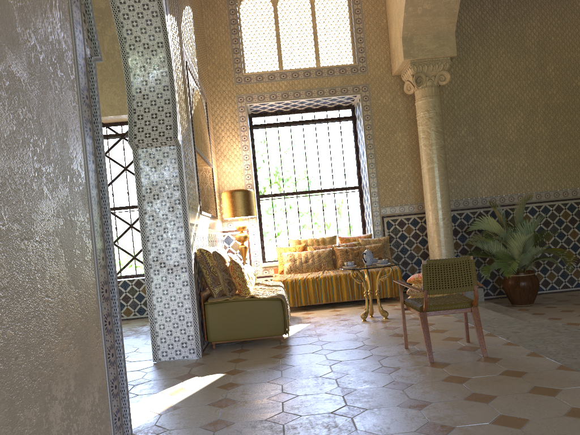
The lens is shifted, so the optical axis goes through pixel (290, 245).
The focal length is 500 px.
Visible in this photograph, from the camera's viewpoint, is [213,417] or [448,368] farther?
[448,368]

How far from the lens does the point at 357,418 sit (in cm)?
436

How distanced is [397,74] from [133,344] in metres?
8.69

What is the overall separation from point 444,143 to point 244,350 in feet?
23.2

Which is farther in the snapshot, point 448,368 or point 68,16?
point 448,368

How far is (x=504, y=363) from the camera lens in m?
5.56

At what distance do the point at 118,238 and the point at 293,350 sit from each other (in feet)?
23.2

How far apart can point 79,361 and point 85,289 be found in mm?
482

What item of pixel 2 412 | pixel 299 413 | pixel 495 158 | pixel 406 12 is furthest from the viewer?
pixel 495 158

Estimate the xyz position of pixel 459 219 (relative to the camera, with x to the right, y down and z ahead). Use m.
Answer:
(4.19, -0.64, 12.42)

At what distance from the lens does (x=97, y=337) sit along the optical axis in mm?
3427

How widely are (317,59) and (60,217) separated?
10.7 metres

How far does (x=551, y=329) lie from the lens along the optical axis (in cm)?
783

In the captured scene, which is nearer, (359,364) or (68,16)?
(68,16)

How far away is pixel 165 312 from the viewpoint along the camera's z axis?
23.9 ft

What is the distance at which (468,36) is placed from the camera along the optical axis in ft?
40.6

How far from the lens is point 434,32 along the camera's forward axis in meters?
11.2

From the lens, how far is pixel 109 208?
381 cm

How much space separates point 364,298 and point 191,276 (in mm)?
4891

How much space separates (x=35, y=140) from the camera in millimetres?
2791

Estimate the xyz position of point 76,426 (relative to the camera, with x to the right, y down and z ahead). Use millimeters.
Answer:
(-1264, 1071, 2964)

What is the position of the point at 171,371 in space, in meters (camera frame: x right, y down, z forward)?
(-1.56, 1.67, 6.64)

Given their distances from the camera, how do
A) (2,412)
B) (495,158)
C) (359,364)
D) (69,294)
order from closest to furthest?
(2,412)
(69,294)
(359,364)
(495,158)
